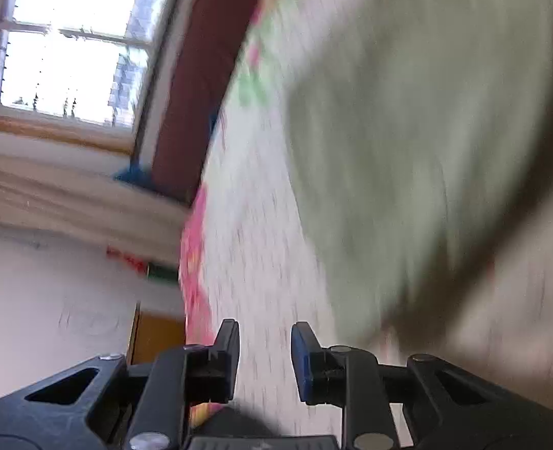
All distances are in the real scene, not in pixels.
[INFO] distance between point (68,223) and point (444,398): 2.53 m
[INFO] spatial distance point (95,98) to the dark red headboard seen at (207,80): 0.87 m
